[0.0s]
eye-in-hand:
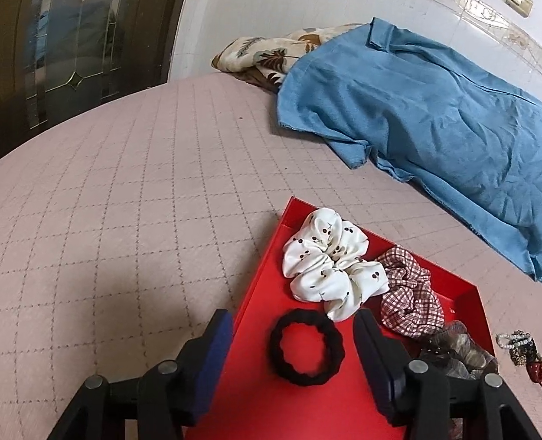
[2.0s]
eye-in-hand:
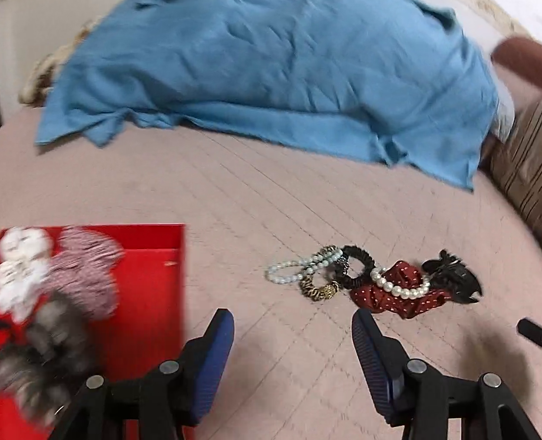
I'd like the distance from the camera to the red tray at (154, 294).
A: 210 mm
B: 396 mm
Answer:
A
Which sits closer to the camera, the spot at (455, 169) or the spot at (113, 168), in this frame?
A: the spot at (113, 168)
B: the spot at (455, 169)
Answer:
A
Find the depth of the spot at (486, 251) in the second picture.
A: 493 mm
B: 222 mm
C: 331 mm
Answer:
C
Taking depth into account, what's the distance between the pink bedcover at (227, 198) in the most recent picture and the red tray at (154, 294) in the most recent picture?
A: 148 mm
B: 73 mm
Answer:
A
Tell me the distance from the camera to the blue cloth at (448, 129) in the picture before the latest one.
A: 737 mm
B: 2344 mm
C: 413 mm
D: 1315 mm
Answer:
C
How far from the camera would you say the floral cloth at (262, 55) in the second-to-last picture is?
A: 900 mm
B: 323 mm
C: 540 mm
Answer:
C
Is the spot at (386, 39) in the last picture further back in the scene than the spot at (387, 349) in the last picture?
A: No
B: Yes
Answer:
B
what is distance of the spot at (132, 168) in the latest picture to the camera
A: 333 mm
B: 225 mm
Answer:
A
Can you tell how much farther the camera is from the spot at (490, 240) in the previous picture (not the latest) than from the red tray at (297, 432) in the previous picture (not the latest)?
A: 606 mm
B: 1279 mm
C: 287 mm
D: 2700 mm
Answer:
C
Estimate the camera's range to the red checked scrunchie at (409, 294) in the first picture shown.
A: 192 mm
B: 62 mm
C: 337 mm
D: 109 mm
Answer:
A
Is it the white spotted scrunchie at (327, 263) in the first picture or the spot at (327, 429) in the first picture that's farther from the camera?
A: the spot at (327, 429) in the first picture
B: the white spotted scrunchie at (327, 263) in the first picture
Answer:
B
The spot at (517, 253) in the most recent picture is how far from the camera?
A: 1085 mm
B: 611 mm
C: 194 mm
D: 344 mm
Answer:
D
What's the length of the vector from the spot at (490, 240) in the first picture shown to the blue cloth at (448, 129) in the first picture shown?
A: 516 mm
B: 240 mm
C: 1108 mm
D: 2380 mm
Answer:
B
